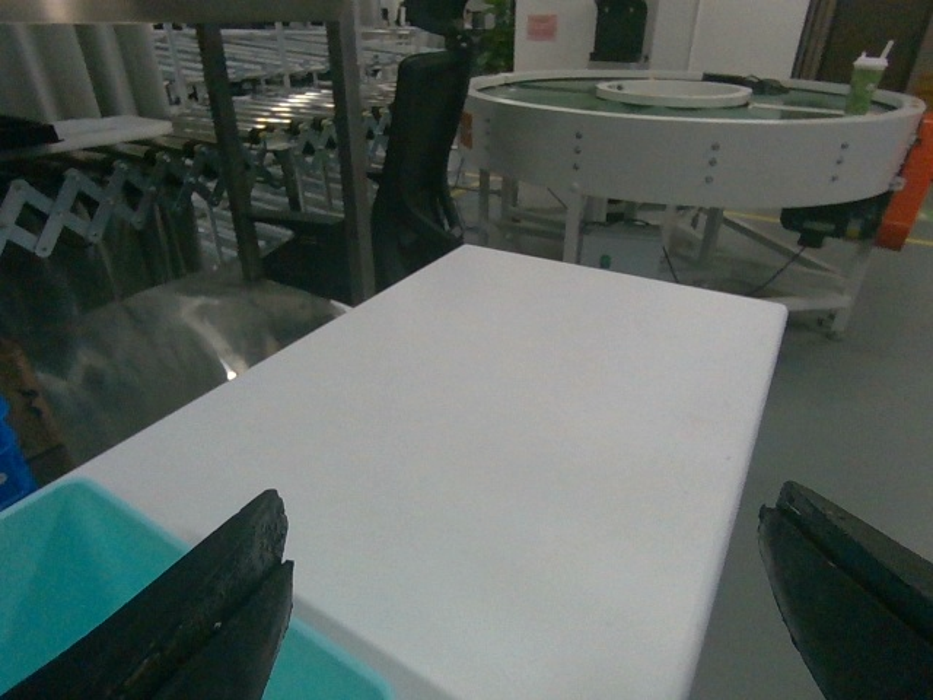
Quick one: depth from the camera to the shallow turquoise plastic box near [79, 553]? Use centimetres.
33.0 centimeters
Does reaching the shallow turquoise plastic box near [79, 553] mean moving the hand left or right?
left
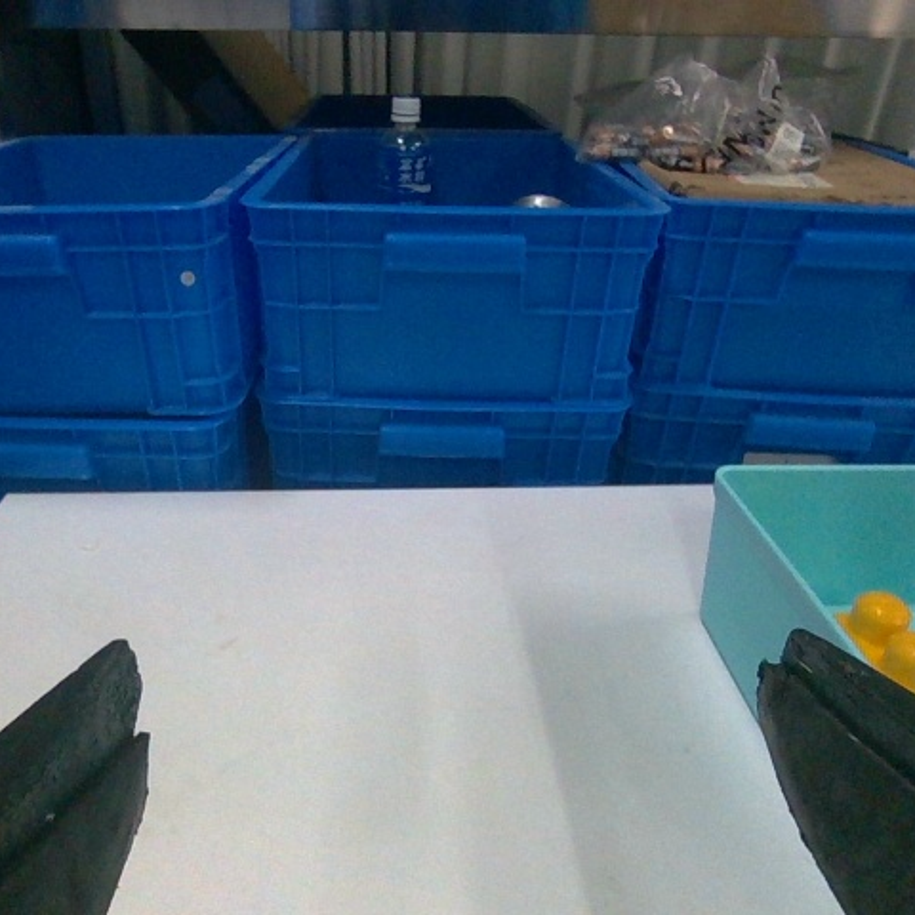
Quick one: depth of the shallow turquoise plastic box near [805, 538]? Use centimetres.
46.3 centimeters
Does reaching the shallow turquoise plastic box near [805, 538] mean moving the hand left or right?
right
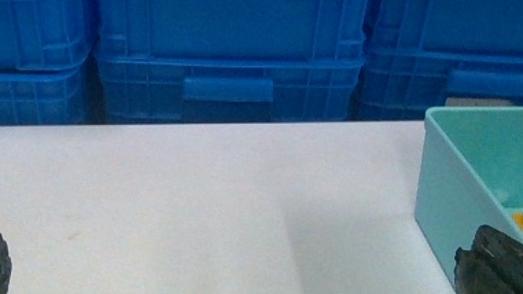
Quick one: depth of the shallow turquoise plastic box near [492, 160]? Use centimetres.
46.2 centimeters
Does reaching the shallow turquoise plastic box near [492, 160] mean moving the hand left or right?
right
